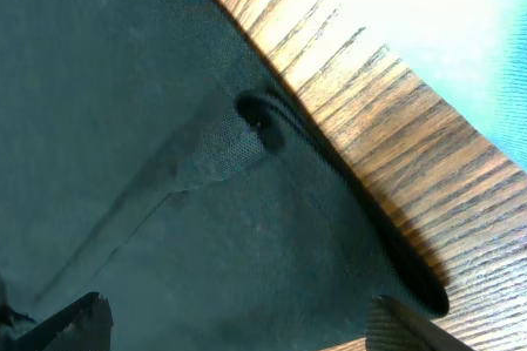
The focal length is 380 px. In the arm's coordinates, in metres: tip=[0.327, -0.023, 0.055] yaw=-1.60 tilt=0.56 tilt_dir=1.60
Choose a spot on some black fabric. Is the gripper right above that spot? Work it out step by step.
Black fabric: pixel (125, 171)
Going straight down, the gripper lands at: (329, 203)
Gap right in the picture ≈ -0.117 m
Gap up in the picture ≈ -0.018 m, ignoring height (the point only appears above the landing spot because of the viewpoint)
Picture right, in the arm's axes = (cos(yaw), sin(yaw)) = (cos(-1.60), sin(-1.60)) = (-0.029, -1.000)
Picture up, in the arm's axes = (-sin(yaw), cos(yaw)) = (1.000, -0.029)
Move = gap right × picture right + gap up × picture up = -0.117 × (-0.029, -1.000) + (-0.018) × (1.000, -0.029) = (-0.015, 0.118) m
New position = tip + move = (0.327, -0.023) + (-0.015, 0.118) = (0.312, 0.095) m
Length of the move = √((-0.015)² + 0.118²) = 0.119 m
Lined up (within 0.02 m)? 0.119 ≥ 0.02, so no
